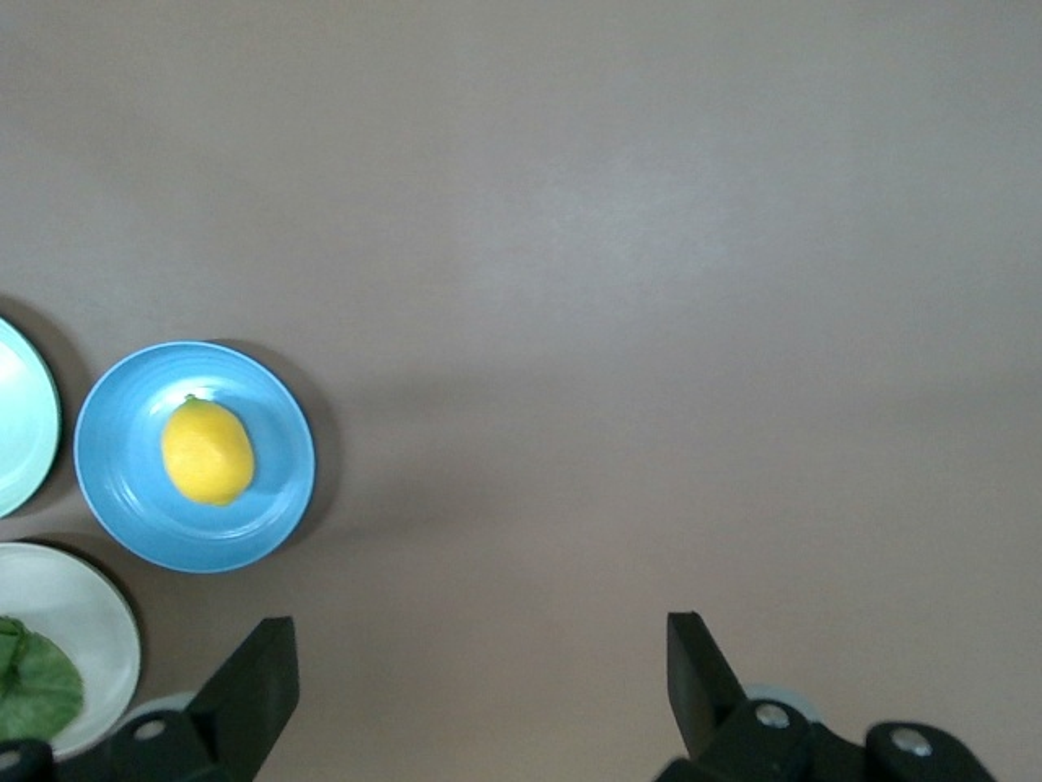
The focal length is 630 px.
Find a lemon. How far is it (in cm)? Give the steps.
Pixel: (205, 452)
Endpoints: (171, 417), (243, 489)
Span in the image = √((243 - 171)² + (489 - 417)²) = 102 px
True span ≈ 7.9 cm
Distance from the camera = focal length × true span / span in the image = 630 × 7.9 / 102 = 48.8 cm
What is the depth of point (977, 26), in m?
0.499
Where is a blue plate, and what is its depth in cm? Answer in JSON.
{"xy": [122, 489], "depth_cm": 53.8}
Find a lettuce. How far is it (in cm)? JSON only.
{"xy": [33, 685], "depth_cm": 55.4}
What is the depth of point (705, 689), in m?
0.116
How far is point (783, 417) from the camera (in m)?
0.544
